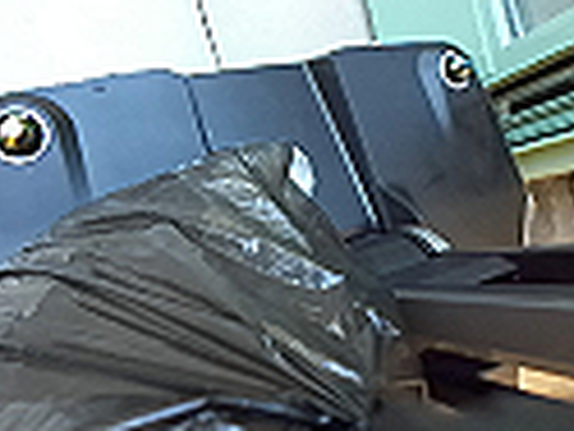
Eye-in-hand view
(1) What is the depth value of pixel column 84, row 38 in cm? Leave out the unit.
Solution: 70
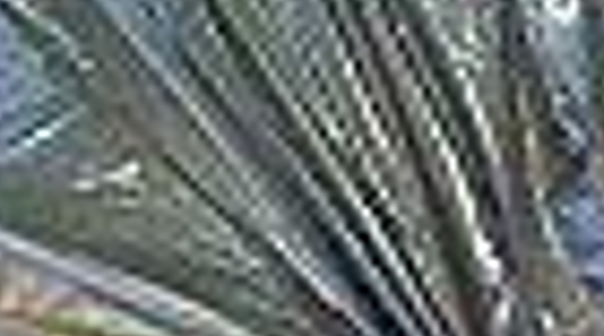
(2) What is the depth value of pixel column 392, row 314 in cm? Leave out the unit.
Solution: 14
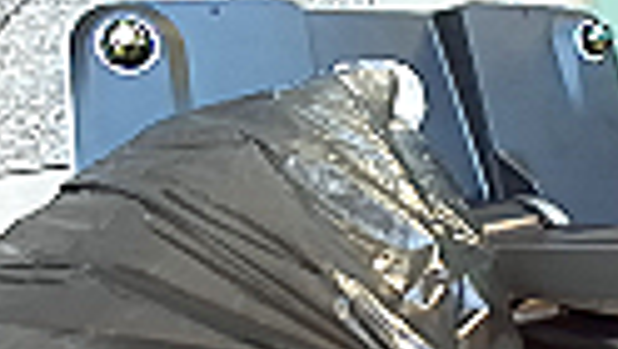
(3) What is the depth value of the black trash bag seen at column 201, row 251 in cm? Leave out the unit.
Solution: 14
